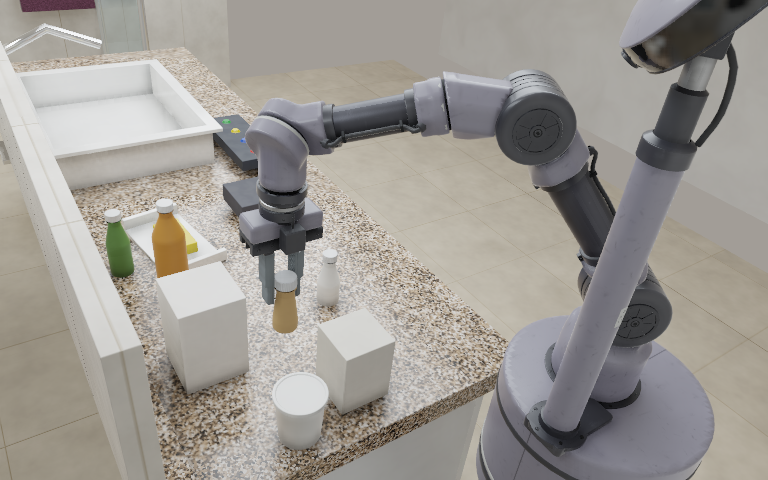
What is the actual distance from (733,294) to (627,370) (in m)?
2.721

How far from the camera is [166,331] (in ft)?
3.987

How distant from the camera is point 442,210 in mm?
3639

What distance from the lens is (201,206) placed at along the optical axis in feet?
5.774

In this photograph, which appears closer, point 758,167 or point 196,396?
point 196,396

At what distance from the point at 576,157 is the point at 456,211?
2.886m

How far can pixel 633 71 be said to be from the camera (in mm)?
4400

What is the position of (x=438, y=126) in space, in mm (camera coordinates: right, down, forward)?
(67, -139, 748)

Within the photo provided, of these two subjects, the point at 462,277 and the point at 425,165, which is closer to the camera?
the point at 462,277

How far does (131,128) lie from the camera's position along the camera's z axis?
2.098 m

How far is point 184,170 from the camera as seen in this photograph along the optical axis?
1920 millimetres

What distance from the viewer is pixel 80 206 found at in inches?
66.96

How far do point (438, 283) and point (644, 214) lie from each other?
0.910m

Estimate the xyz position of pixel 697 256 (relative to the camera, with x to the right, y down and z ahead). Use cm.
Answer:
(179.3, 9.4, 349.1)

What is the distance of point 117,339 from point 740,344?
2952 millimetres

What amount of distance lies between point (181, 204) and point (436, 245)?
1800 millimetres

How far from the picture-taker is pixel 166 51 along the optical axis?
9.177 feet

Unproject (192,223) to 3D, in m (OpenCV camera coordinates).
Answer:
(-0.529, -0.046, 1.685)

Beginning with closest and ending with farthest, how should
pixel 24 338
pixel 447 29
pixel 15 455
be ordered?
pixel 15 455
pixel 24 338
pixel 447 29

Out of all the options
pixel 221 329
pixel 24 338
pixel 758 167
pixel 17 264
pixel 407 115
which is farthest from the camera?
pixel 758 167

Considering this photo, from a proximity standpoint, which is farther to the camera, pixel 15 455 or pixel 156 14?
pixel 156 14

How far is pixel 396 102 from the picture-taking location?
0.754 metres

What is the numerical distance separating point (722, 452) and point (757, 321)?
0.984m
